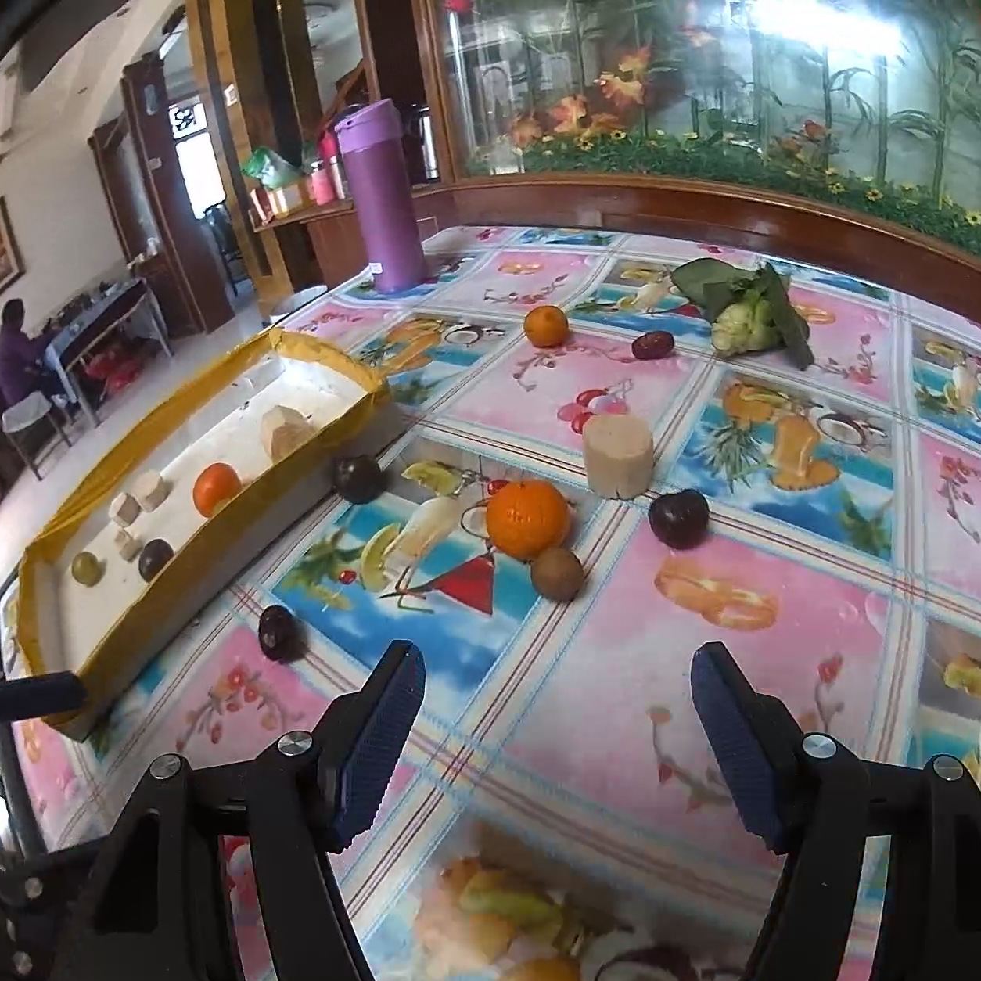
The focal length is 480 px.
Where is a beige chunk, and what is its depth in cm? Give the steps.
Location: (616, 447)
Edges: (618, 415), (618, 498)
Apparent size = 498 − 415 = 83 px
Real size ≈ 3.9 cm
Depth = focal length × real size ÷ apparent size = 480 × 3.9 ÷ 83 = 22.6 cm
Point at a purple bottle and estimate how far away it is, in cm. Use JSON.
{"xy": [368, 135], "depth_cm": 32.9}
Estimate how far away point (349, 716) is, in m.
0.080
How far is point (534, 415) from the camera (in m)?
0.279
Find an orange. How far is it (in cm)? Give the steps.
Location: (528, 513)
Edges: (489, 538), (563, 498)
Apparent size = √((563 − 489)² + (538 − 498)²) = 84 px
Real size ≈ 3.4 cm
Depth = focal length × real size ÷ apparent size = 480 × 3.4 ÷ 84 = 19.4 cm
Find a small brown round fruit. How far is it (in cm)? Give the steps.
Location: (558, 577)
Edges: (533, 560), (581, 588)
Apparent size = √((581 − 533)² + (588 − 560)²) = 56 px
Real size ≈ 2.2 cm
Depth = focal length × real size ÷ apparent size = 480 × 2.2 ÷ 56 = 18.9 cm
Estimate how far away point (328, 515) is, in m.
0.242
